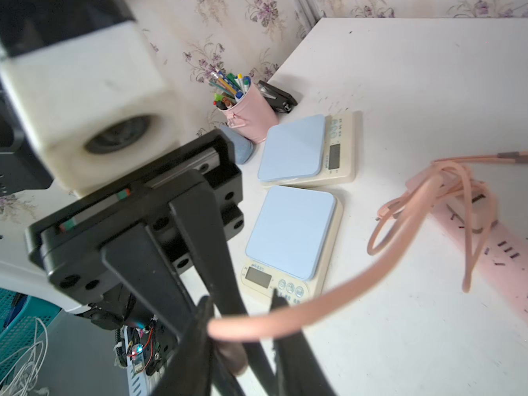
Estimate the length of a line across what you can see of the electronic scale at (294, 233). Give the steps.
True size ≈ 12.7 cm
Edge pixels: (250, 235), (330, 257)
Size in pixels = √((330 − 250)² + (257 − 235)²) = 83 px
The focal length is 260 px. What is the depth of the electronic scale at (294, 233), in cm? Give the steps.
Depth = focal length × true size / size in pixels = 260 × 12.7 / 83 = 39.8 cm
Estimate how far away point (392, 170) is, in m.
0.394
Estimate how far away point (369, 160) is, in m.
0.424
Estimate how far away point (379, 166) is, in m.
0.409
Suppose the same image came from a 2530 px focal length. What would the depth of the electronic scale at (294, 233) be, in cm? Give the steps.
Depth = focal length × true size / size in pixels = 2530 × 12.7 / 83 = 387.1 cm
